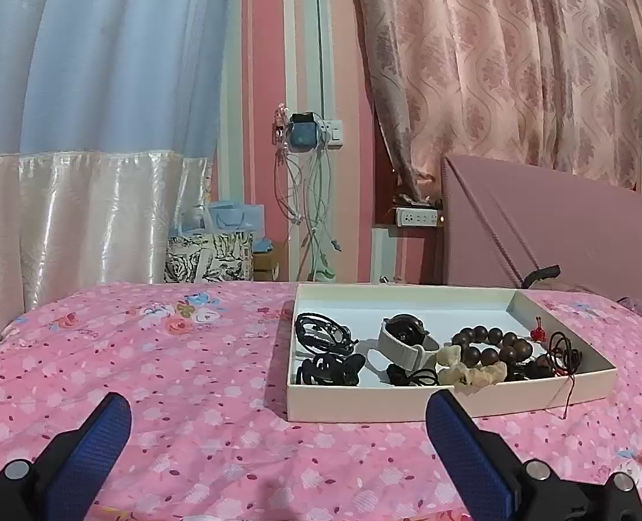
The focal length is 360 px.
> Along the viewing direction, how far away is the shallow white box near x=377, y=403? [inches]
9.6 inches or so.
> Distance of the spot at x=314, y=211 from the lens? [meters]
1.206 meters from the camera.
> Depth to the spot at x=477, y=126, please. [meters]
It's roughly 1.146 meters from the lens.
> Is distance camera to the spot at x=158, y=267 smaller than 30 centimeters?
No.
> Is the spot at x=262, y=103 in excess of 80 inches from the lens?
No.
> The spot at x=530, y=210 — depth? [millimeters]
1122 millimeters from the camera.
